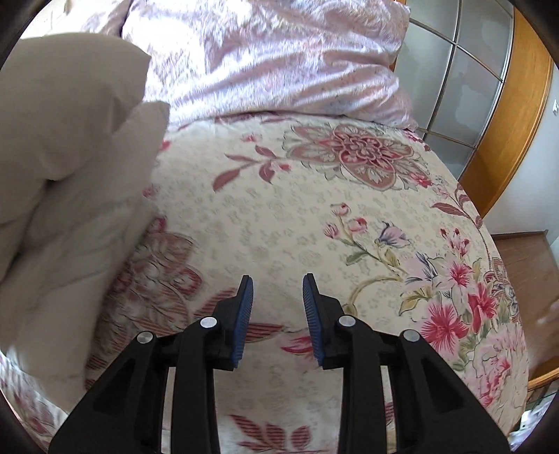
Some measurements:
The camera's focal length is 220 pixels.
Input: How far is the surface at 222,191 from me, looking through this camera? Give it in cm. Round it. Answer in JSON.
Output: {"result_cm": 19}
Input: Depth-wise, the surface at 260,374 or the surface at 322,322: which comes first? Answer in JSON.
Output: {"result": "surface at 322,322"}
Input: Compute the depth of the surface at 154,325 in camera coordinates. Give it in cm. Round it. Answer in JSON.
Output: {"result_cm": 11}
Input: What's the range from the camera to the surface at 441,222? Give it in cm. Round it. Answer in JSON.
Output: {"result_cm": 18}
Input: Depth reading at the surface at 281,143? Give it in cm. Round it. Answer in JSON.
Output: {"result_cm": 24}
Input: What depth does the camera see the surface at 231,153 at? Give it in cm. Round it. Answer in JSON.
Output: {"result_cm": 23}
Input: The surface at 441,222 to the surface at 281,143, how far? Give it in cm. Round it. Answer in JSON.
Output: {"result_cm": 20}
